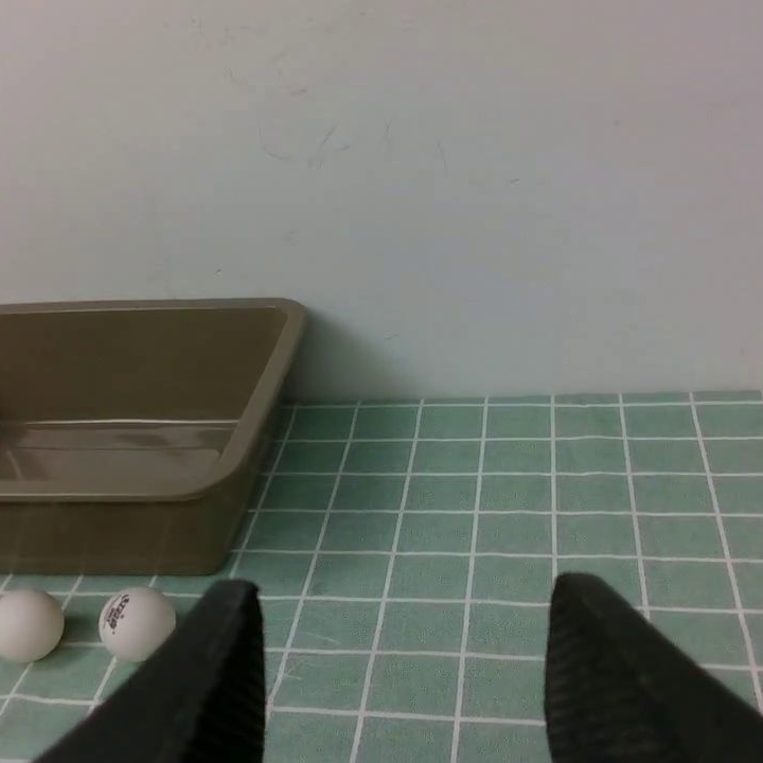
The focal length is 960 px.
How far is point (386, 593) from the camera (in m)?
0.559
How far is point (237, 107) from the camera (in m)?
0.621
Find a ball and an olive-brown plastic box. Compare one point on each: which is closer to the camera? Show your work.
Ball: pixel (140, 613), depth ≈ 51.9 cm
Olive-brown plastic box: pixel (40, 443), depth ≈ 74.2 cm
Comparison: 51.9 < 74.2
Closer: ball
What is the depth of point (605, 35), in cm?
56.6
